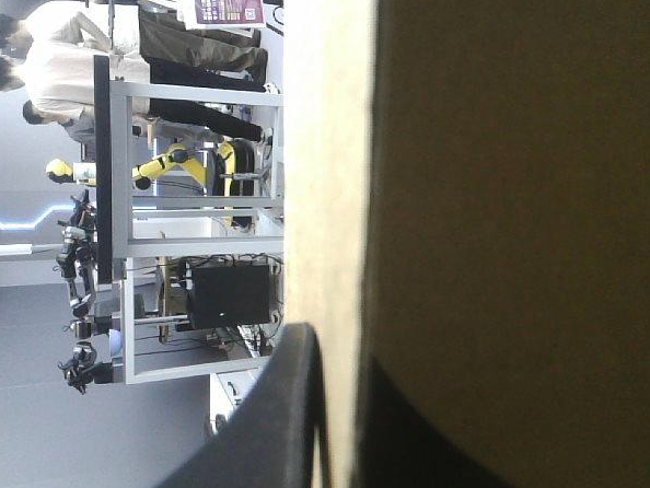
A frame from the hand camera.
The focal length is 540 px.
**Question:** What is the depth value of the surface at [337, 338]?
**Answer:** Its depth is about 9.8 centimeters.

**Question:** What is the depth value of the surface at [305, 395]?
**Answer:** Its depth is about 8.9 centimeters.

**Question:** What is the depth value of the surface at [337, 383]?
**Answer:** Its depth is about 9.5 centimeters.

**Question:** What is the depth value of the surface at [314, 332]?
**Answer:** Its depth is about 11.1 centimeters.

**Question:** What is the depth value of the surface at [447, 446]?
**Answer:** Its depth is about 7.4 centimeters.

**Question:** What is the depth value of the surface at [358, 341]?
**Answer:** Its depth is about 9.0 centimeters.

